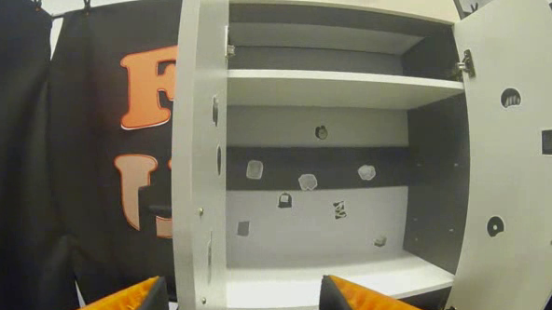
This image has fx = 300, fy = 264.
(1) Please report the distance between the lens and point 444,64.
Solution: 22.4 centimeters.
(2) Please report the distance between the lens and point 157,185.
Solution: 38.8 centimeters.
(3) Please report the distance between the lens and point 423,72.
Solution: 25.5 centimeters.
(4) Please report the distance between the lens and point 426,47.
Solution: 24.4 centimeters.
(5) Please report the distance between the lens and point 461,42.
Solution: 19.3 centimeters.
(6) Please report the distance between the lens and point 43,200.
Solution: 34.4 centimeters.
